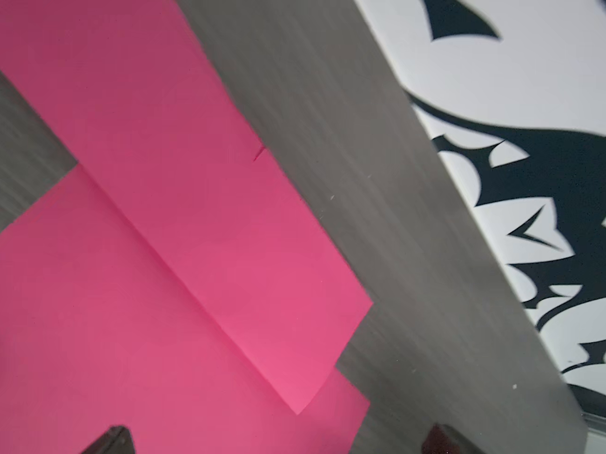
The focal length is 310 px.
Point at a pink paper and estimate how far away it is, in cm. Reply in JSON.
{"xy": [106, 62], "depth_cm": 18.0}
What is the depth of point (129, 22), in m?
0.187
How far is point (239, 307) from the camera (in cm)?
22.5
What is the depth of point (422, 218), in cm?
35.4
